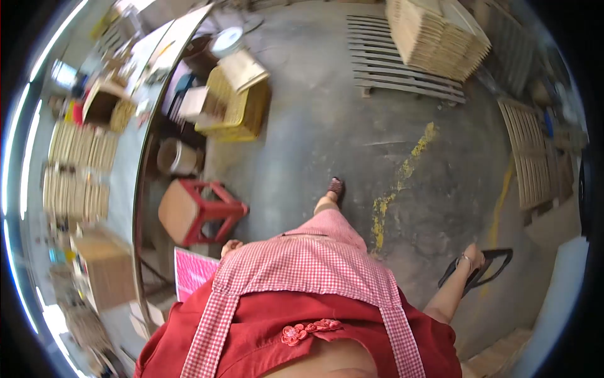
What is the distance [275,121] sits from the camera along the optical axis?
1368 millimetres

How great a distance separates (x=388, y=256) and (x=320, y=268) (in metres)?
1.17

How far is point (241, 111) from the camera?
3.721ft

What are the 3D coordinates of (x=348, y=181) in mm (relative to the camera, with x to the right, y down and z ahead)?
(333, -73, 1262)

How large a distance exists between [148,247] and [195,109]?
1147 mm

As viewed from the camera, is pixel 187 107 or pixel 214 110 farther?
pixel 214 110

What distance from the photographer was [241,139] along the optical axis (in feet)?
4.42

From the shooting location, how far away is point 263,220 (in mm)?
1401

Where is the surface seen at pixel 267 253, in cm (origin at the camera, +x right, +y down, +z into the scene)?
(-4.1, 8.1, 24.5)

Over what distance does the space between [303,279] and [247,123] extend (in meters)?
1.31

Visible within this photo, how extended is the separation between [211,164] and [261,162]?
0.42m

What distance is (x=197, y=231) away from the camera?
0.98m

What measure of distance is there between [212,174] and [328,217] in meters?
1.10

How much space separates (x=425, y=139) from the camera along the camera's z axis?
1.18 m

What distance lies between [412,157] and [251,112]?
1.22 meters

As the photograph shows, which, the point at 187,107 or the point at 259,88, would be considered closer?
the point at 187,107

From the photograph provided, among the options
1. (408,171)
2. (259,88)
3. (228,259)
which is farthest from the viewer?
(259,88)

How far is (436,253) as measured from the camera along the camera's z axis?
1132mm

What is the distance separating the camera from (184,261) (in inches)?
38.13

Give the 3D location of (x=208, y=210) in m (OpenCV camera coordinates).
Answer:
(-0.491, 0.101, 0.978)

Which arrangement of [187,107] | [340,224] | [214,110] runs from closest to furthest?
[340,224], [187,107], [214,110]

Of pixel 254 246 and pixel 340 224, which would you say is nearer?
pixel 254 246

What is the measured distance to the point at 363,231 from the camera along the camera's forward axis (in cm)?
122.4
